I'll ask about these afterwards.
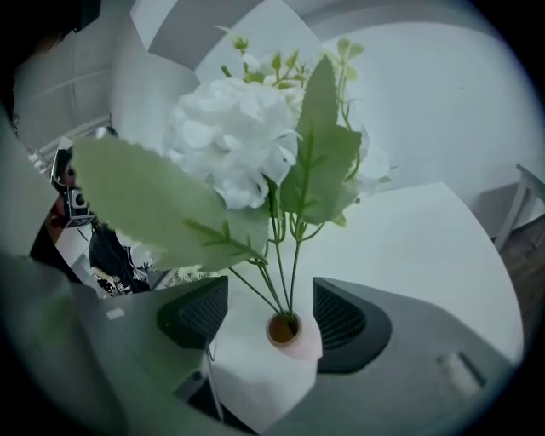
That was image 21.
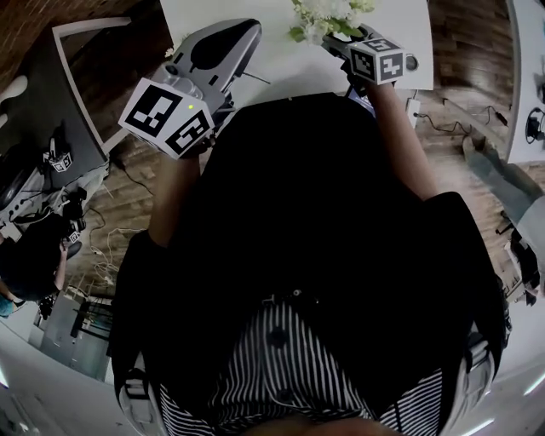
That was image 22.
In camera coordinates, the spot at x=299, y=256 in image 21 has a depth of 32.3 centimetres.
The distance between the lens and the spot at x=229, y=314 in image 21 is 25.8 centimetres.
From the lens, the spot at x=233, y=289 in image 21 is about 31.5 centimetres away.
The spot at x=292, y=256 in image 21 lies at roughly 33.7 centimetres from the camera.
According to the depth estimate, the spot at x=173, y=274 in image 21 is 35.9 centimetres from the camera.
